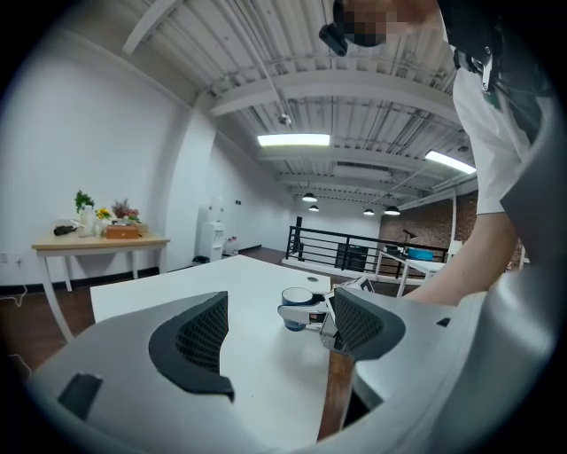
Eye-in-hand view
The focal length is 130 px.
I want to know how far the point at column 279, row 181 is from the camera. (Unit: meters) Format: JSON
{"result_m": 5.681}
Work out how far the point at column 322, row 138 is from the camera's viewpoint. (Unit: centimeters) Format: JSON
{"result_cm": 188.3}
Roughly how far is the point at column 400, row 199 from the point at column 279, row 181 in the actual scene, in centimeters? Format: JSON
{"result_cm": 559.3}
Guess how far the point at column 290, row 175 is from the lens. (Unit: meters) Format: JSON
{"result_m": 5.492}
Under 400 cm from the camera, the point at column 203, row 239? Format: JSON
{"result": true}
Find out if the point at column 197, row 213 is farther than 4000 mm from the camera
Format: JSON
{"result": false}
